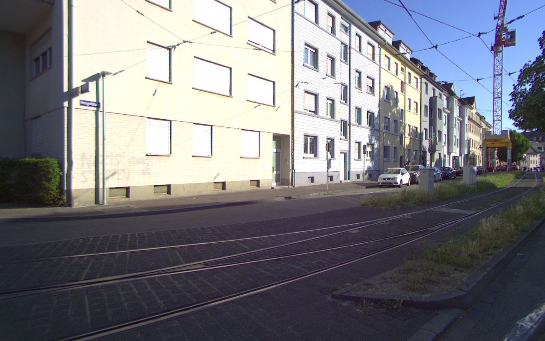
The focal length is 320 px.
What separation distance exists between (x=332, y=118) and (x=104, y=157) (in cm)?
1685

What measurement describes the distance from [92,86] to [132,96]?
4.77 feet

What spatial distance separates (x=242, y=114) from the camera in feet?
55.4

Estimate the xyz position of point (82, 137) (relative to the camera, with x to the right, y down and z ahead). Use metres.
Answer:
(-6.61, -1.11, 10.99)

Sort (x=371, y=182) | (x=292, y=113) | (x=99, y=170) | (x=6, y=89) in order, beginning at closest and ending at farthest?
(x=99, y=170), (x=6, y=89), (x=292, y=113), (x=371, y=182)

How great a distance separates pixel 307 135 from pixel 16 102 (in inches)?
619

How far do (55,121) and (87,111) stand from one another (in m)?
1.19

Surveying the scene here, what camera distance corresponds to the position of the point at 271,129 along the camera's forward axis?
18625 millimetres

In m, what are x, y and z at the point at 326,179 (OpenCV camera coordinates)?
(4.05, 0.68, 23.48)

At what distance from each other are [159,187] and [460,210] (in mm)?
11520

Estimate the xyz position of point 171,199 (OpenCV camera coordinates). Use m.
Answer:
(-4.14, 1.13, 12.95)

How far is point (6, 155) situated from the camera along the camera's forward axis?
13418 mm

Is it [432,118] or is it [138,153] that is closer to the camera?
[138,153]

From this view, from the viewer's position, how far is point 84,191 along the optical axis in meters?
11.1

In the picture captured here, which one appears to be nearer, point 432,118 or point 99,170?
point 99,170

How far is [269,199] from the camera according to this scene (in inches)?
578

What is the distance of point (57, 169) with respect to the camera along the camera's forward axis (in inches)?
416

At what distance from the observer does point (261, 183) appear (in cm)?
1810

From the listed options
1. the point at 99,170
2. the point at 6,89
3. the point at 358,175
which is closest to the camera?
the point at 99,170

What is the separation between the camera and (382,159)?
31.9 metres

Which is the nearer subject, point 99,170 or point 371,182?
point 99,170

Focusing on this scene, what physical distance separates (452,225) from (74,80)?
12.5 m

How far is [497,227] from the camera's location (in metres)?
7.41
